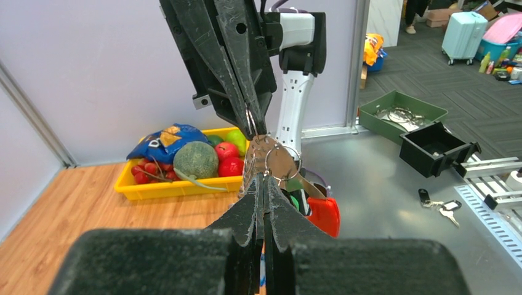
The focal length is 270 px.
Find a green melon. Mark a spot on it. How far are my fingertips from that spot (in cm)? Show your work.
Where the fingertips would meet: at (263, 181), depth ≈ 14.9 cm
Green melon: at (196, 162), depth ≈ 69.0 cm
Ahead = object depth - fingertip depth = 69.0 - 14.9 = 54.1 cm
Right of the fingertips ≈ -17.8 cm
Down from the fingertips ≈ 1.5 cm
Distance = √(ahead² + right² + down²) = √(54.1² + (-17.8)² + 1.5²) = 57.0 cm
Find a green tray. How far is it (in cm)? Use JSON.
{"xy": [386, 128], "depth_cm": 83.0}
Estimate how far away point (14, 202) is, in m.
0.754
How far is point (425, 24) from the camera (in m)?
4.366
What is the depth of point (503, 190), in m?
0.648
